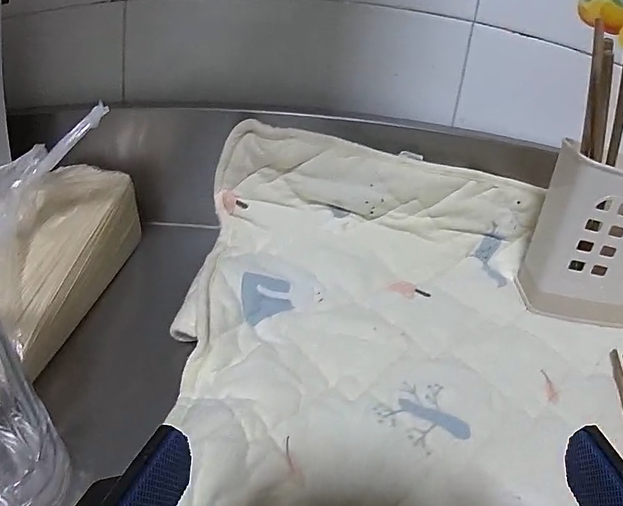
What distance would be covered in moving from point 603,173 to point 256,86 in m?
0.314

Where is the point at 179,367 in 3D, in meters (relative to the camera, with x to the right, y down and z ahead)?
(-0.091, 0.075, 0.301)

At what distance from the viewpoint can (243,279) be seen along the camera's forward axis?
341 millimetres

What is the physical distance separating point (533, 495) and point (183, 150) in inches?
15.76

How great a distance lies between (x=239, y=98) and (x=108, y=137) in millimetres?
135

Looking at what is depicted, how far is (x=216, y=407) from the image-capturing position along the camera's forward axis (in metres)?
0.244

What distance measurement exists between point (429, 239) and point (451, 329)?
117 mm

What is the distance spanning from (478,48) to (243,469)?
398 millimetres

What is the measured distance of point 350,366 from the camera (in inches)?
11.65

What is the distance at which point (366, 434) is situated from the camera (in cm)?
24.9

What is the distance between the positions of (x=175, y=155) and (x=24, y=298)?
21.1 centimetres

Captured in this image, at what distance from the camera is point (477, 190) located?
412mm

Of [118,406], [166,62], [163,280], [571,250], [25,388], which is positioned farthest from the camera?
[166,62]

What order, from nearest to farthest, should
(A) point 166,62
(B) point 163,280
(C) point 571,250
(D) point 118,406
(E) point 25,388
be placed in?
(E) point 25,388 < (D) point 118,406 < (C) point 571,250 < (B) point 163,280 < (A) point 166,62

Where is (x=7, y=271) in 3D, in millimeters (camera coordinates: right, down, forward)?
(-207, 7, 267)

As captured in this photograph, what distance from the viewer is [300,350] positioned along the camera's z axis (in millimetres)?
305

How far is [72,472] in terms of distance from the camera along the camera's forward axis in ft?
0.718

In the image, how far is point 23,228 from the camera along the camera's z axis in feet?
0.995

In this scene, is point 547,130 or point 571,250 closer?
point 571,250

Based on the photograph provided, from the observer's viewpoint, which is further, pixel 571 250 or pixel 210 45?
pixel 210 45

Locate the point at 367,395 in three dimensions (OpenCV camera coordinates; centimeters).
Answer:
(3.3, 8.7, 27.5)

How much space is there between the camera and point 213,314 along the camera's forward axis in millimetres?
305

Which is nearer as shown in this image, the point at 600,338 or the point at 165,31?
the point at 600,338
